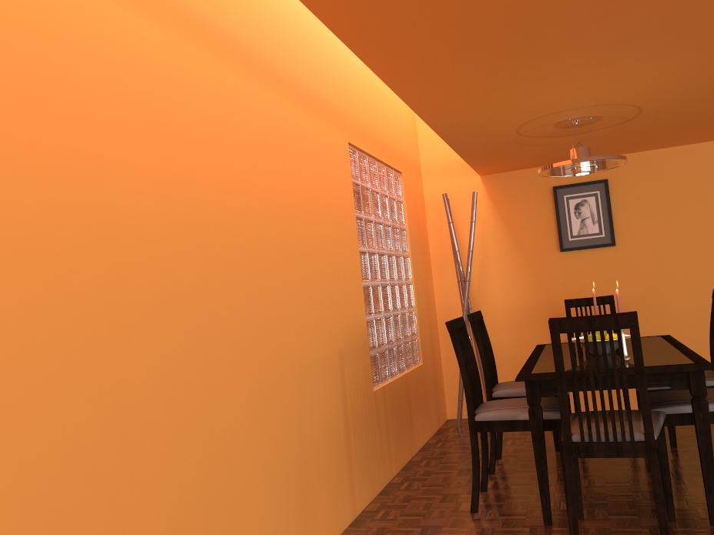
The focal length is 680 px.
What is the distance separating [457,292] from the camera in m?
4.91

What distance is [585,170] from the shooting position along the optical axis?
338 cm

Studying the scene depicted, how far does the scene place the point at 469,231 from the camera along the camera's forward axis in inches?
192

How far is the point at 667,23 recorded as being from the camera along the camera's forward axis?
2.18 m

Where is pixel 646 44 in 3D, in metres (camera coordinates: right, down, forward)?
(1.01, -0.78, 2.37)

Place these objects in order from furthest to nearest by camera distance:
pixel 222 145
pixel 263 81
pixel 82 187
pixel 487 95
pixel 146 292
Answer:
pixel 487 95
pixel 263 81
pixel 222 145
pixel 146 292
pixel 82 187

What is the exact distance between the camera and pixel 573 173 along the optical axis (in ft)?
11.2

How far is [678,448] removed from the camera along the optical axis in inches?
137

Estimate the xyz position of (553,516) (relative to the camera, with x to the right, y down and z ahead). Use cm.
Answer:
(77, 98, 268)

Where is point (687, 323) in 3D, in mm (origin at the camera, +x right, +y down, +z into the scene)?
(2159, 367, 4429)

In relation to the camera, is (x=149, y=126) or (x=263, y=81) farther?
(x=263, y=81)

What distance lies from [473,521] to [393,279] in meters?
1.60

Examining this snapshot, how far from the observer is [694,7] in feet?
6.78

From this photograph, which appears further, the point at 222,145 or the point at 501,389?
the point at 501,389

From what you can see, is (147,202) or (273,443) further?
(273,443)

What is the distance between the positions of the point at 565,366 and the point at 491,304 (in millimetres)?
2116

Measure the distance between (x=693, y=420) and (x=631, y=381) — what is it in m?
0.31

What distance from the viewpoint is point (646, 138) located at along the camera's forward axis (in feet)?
13.4

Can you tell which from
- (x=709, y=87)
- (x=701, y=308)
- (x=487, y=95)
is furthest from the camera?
(x=701, y=308)

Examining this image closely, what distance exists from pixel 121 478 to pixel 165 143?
0.87m

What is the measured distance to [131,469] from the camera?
1.58 metres

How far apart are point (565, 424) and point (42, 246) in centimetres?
171

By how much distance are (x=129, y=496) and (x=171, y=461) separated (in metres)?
0.17
